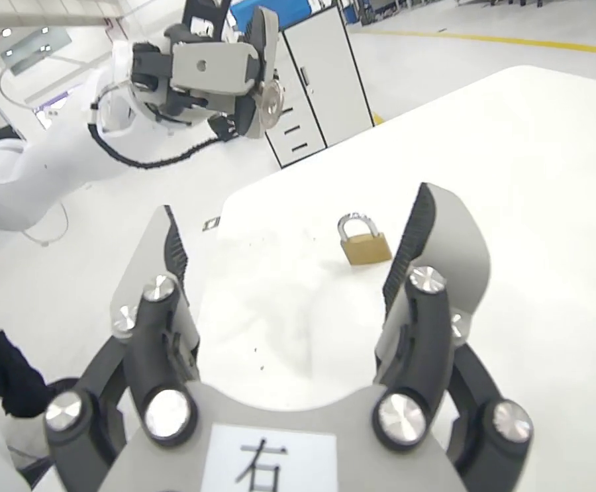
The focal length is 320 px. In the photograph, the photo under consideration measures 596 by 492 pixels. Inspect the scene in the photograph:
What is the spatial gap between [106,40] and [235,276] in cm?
668.2

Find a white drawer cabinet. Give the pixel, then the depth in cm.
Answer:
(321, 85), 165.0 cm

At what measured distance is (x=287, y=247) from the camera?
421mm

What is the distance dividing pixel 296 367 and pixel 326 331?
0.041m

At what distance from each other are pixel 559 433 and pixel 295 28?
178.1cm

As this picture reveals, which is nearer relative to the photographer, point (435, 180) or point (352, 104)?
point (435, 180)

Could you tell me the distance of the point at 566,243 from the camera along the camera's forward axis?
0.258 m

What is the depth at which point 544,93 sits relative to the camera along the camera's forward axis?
16.44 inches

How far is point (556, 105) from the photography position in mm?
388

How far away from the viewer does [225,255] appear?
0.483 m

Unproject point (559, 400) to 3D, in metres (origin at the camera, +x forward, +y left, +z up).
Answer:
(0.192, -0.150, -0.088)

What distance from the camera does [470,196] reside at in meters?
0.344

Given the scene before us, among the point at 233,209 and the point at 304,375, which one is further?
the point at 233,209

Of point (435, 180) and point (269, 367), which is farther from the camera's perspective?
point (435, 180)

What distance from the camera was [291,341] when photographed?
30.9cm

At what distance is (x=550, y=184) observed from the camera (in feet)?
1.009

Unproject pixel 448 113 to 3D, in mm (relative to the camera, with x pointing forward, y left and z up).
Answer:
(493, -245, 212)

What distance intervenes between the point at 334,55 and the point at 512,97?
1381 millimetres
